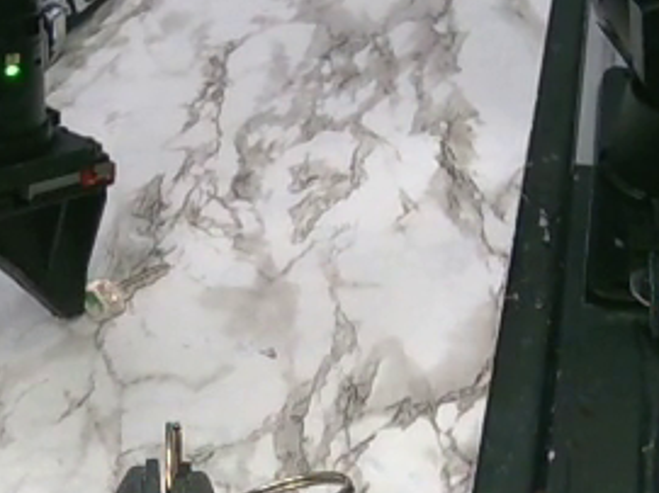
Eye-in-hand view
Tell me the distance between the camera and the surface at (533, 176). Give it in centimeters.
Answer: 57.8 centimetres.
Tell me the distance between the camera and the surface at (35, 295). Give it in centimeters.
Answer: 46.0 centimetres.
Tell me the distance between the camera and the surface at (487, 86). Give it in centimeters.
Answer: 63.8 centimetres.
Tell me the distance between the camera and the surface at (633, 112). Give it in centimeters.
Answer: 52.7 centimetres.
